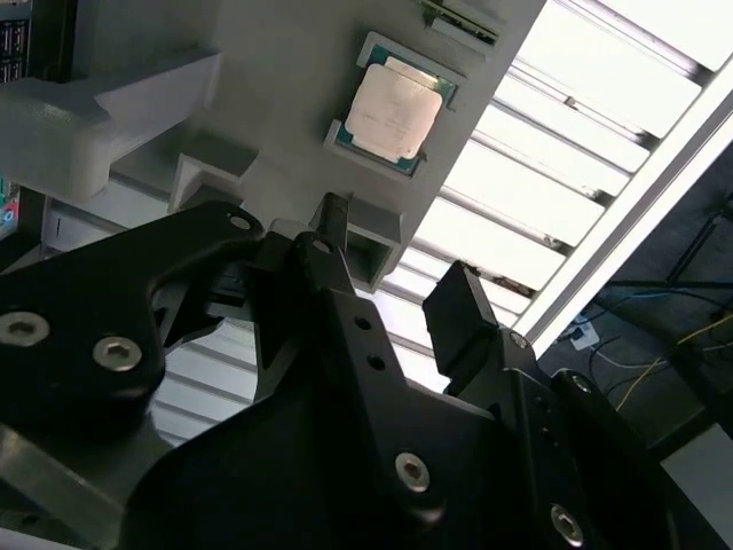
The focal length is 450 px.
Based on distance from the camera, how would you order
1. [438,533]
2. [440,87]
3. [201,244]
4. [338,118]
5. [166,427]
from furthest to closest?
[166,427]
[338,118]
[440,87]
[201,244]
[438,533]

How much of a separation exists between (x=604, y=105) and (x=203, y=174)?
0.234 metres

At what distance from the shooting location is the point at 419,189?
277 mm

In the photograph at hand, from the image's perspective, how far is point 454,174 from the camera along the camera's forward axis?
0.277 m

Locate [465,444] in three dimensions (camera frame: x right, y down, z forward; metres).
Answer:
(0.018, 0.031, 0.080)

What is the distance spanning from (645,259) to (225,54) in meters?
1.291

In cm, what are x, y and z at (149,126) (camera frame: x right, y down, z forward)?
(-8.7, -5.9, 18.3)

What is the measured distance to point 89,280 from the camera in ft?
0.240

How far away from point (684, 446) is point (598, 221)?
5.713 feet

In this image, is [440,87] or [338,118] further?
[338,118]

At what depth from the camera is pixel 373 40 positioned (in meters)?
0.225

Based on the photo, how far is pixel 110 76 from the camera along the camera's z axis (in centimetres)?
15.7

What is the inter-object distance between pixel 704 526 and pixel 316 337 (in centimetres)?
7.9

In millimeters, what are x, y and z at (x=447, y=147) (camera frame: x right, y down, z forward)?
(48, -73, 262)

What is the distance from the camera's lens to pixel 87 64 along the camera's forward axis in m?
0.246

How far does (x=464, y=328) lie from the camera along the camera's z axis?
13.1 centimetres

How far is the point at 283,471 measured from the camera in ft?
0.207

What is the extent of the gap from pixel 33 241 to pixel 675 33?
0.394m

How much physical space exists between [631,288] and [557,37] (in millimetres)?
1159

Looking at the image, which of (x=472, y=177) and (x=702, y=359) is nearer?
(x=472, y=177)

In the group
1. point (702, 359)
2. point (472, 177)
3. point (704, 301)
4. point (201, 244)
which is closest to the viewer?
point (201, 244)

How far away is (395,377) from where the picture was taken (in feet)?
0.257

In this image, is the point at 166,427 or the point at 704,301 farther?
the point at 704,301
